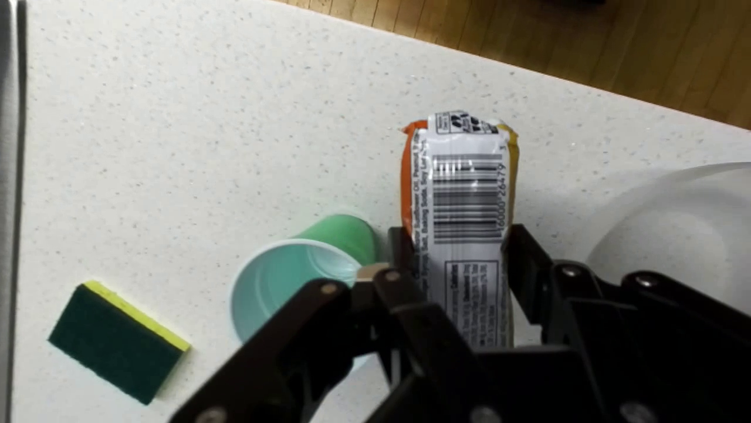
> how wide would u say the barcode is
Give it in centimeters. Format: JSON
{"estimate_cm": 2.6}
> How far from the camera would you say the barcode is? Give it in centimeters. Format: JSON
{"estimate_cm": 16.0}
